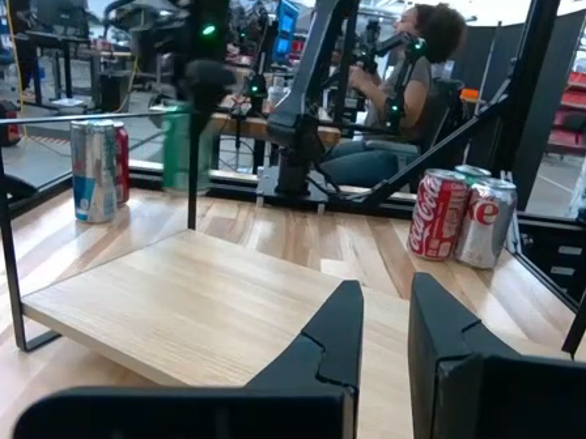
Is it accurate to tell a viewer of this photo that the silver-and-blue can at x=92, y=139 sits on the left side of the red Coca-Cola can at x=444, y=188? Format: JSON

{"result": "yes"}

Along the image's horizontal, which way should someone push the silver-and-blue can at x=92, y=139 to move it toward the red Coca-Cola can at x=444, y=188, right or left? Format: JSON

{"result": "right"}

